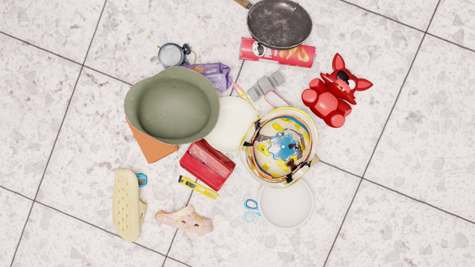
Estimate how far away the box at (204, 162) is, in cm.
107.4
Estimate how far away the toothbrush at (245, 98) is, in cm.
111.1
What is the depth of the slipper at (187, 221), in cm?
111.0
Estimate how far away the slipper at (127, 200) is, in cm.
111.9
